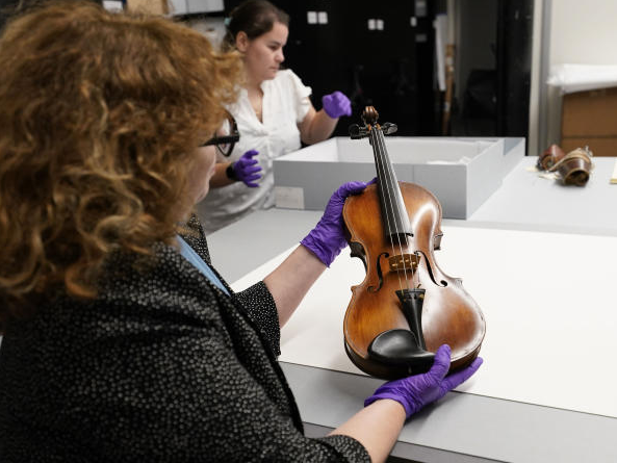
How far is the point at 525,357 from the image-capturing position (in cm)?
98

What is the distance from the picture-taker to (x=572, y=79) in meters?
3.81

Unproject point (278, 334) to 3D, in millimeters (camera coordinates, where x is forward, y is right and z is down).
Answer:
(1085, -52, 180)

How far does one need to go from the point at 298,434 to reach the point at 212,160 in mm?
356

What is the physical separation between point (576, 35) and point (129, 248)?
13.2 feet

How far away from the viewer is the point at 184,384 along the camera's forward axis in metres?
0.59

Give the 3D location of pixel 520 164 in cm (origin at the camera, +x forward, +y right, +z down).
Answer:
(255, 88, -27)

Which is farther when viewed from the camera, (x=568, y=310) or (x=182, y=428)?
(x=568, y=310)

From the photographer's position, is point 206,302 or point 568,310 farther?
point 568,310

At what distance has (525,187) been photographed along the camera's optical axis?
216 centimetres

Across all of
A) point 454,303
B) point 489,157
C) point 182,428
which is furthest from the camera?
point 489,157

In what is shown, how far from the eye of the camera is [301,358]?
1.05 meters

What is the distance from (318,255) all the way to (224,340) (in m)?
0.57

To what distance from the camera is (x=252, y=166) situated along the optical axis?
6.73ft

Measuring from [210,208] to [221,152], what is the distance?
0.37m

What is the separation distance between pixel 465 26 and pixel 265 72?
460 centimetres

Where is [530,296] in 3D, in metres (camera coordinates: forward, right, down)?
(1.20, 0.44, 0.13)

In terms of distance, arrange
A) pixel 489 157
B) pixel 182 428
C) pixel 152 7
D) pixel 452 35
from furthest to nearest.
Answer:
pixel 452 35
pixel 489 157
pixel 152 7
pixel 182 428

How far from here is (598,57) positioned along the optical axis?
12.9 feet

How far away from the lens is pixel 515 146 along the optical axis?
2.51 metres

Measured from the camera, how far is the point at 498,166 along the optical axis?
215 centimetres

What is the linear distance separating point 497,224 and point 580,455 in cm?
101

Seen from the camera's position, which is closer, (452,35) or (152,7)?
(152,7)
